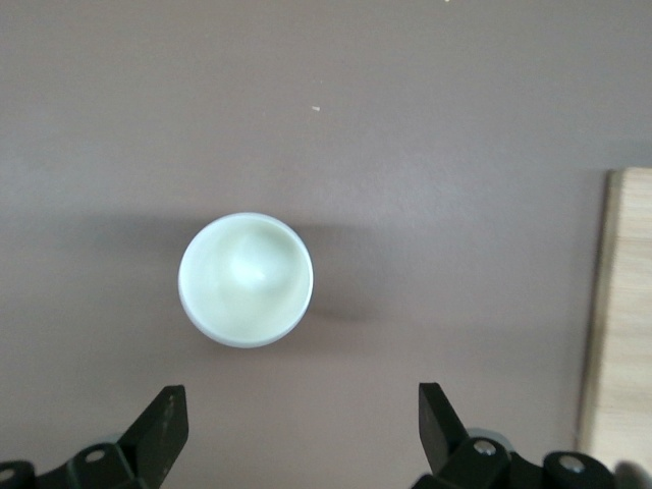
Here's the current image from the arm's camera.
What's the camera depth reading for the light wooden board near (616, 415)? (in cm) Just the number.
29.9

